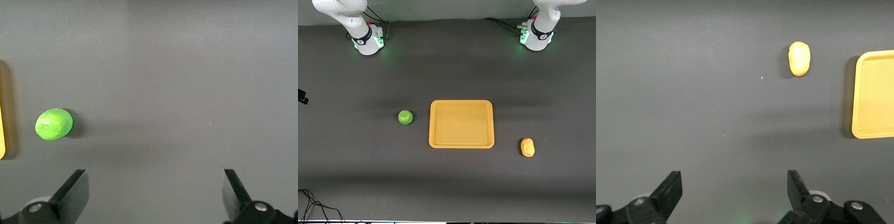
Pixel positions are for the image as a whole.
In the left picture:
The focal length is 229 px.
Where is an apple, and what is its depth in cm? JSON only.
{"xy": [54, 124], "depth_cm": 51.9}
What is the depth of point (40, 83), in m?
0.571
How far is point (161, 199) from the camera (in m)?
0.612
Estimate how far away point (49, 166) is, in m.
0.606
